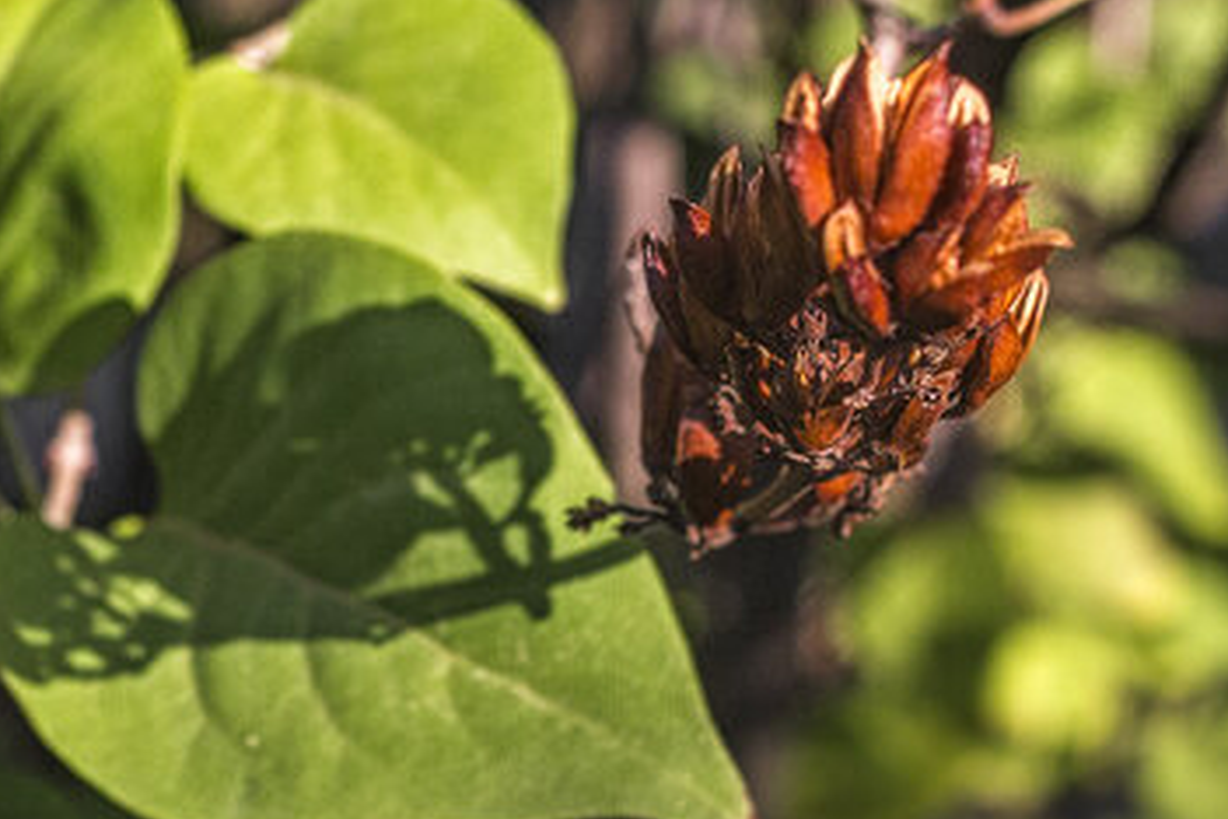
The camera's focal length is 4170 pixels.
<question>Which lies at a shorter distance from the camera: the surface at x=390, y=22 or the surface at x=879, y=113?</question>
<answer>The surface at x=879, y=113.</answer>
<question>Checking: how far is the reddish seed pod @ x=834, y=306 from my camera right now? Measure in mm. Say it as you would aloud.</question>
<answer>Three hundred seven millimetres.</answer>
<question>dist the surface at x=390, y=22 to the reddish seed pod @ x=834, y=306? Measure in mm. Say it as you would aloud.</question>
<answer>Eighty-five millimetres.</answer>
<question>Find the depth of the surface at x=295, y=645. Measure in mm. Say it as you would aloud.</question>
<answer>Three hundred thirty-one millimetres.</answer>
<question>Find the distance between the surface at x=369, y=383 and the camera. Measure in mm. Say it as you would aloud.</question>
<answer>Three hundred thirty-nine millimetres.</answer>
